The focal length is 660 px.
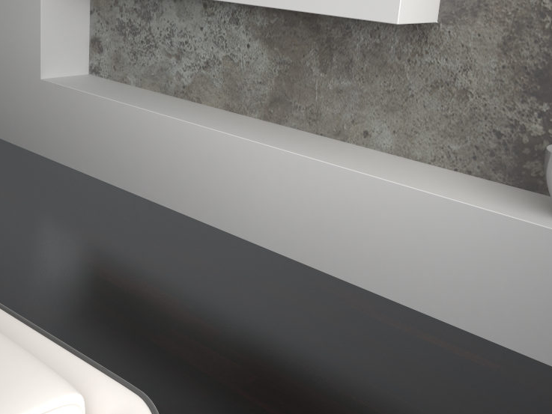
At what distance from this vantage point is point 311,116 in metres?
2.54

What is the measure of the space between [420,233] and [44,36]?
205 cm

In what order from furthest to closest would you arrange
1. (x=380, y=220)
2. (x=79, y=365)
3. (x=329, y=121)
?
(x=329, y=121)
(x=380, y=220)
(x=79, y=365)

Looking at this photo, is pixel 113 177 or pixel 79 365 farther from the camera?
pixel 113 177

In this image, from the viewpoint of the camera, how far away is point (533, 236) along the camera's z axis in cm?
185

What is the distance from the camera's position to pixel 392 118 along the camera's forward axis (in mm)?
2330

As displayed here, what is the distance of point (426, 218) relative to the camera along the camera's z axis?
2.03m

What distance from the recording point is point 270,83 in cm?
262

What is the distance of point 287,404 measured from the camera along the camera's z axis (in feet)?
5.44

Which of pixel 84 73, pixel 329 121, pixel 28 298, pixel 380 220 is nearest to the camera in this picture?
pixel 28 298

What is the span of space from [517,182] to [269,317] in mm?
890

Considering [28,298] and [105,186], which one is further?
[105,186]

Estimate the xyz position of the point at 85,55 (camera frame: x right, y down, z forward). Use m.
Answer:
(-0.97, -0.77, 3.27)

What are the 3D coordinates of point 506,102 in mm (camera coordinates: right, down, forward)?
(728, -330, 2072)

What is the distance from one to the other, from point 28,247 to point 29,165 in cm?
91

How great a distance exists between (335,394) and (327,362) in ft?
0.43

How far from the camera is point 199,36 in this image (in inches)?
110

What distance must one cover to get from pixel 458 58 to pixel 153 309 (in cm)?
124

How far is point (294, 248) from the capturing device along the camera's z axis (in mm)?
2382

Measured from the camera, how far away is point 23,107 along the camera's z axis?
10.7 feet

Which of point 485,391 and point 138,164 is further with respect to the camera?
point 138,164

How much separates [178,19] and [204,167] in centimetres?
75

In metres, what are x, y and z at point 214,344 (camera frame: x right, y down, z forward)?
(-0.17, 0.37, 1.86)
